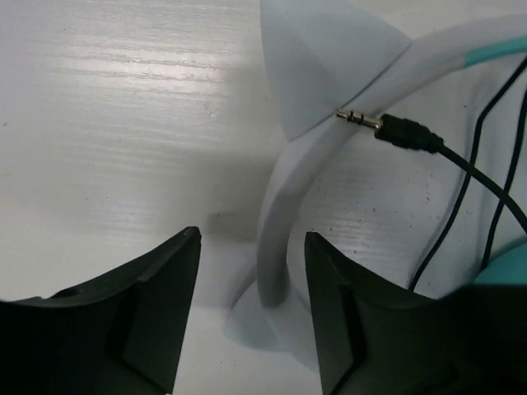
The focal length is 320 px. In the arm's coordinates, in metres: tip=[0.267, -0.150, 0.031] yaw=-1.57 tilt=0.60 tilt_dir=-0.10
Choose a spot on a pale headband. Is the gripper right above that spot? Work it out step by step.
Pale headband: pixel (284, 222)
Where the gripper would land: (249, 223)
Gap right in the image ≈ 0.016 m
Gap up in the image ≈ 0.005 m
Image right, in the arm's axes = (cos(yaw), sin(yaw)) = (cos(-1.57), sin(-1.57)) = (0.001, -1.000)
Image up, in the arm's axes = (-sin(yaw), cos(yaw)) = (1.000, 0.001)
Move = gap right * image right + gap up * image up = 0.016 * (0.001, -1.000) + 0.005 * (1.000, 0.001) = (0.005, -0.016) m
Goal = tip + move = (0.267, -0.150) + (0.005, -0.016) = (0.272, -0.166) m
Distance to move = sqrt(0.005^2 + (-0.016)^2) = 0.017 m
Lined up (within 0.02 m)? 0.017 < 0.02, so yes
